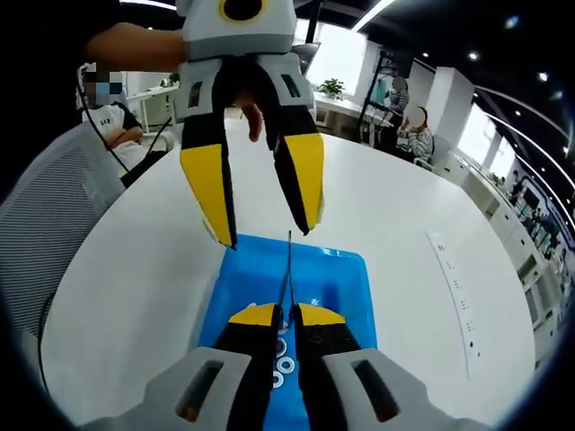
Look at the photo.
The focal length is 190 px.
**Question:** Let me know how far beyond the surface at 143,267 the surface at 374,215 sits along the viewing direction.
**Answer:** My estimate is 15.1 centimeters.

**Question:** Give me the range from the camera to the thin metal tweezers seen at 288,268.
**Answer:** About 17.4 centimeters from the camera.

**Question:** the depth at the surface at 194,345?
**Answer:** 12.4 centimeters from the camera.

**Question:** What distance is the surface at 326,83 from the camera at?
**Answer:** Around 236.6 centimeters.

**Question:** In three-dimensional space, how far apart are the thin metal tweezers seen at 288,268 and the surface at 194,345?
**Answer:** About 11.5 centimeters.

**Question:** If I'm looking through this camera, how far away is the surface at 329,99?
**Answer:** Close to 217.5 centimeters.

